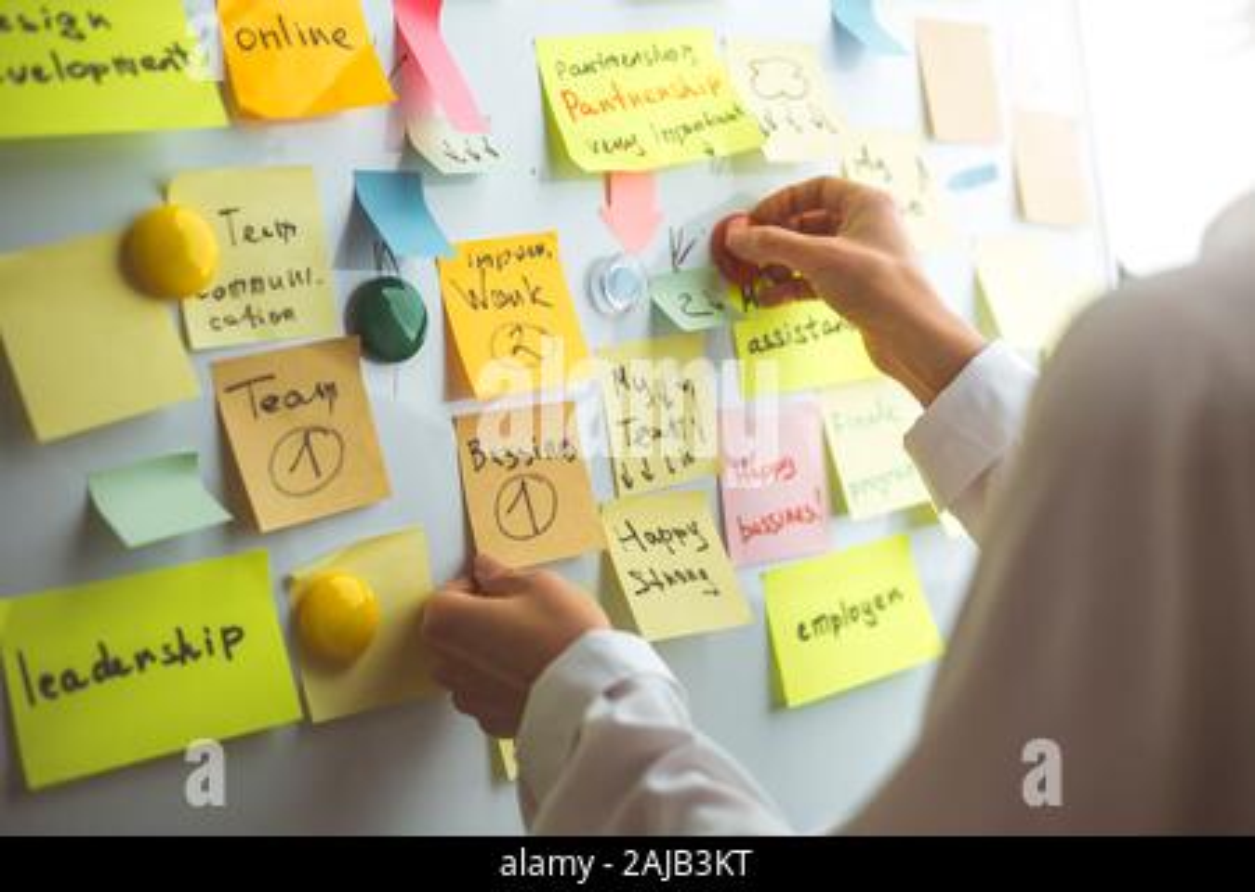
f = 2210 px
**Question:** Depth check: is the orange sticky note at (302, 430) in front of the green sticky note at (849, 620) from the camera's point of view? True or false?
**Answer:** True.

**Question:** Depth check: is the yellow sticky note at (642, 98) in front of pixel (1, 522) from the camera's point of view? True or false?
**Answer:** False.

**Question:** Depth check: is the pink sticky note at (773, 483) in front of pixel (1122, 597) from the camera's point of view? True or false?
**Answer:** False.

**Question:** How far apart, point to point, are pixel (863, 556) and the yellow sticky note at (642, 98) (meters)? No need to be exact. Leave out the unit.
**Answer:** 0.29

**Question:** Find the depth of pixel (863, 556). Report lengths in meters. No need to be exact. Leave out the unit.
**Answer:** 1.23

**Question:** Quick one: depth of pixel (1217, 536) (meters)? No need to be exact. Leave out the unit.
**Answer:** 0.77

